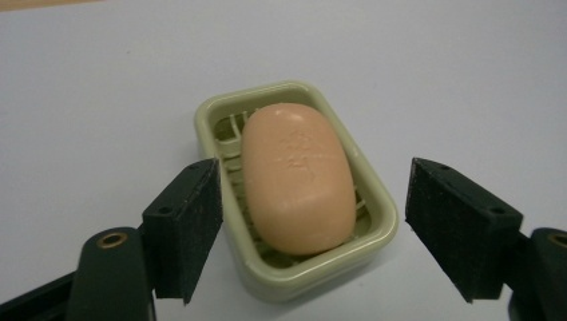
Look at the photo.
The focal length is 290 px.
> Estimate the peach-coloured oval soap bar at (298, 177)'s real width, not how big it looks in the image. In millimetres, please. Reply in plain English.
To fit around the peach-coloured oval soap bar at (298, 177), the fingers should spread 55 mm.
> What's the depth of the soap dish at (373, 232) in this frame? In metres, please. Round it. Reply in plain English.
The distance between the lens and the soap dish at (373, 232) is 0.14 m.
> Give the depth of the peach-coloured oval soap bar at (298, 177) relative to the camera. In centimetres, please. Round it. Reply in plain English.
The distance between the lens and the peach-coloured oval soap bar at (298, 177) is 14 cm.
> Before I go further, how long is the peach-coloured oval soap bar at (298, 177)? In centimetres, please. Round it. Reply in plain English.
The real-world length of the peach-coloured oval soap bar at (298, 177) comes to approximately 8 cm.
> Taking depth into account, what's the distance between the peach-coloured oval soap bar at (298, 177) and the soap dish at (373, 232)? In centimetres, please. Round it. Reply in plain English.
Going straight from the peach-coloured oval soap bar at (298, 177) to the soap dish at (373, 232) covers 5 cm.
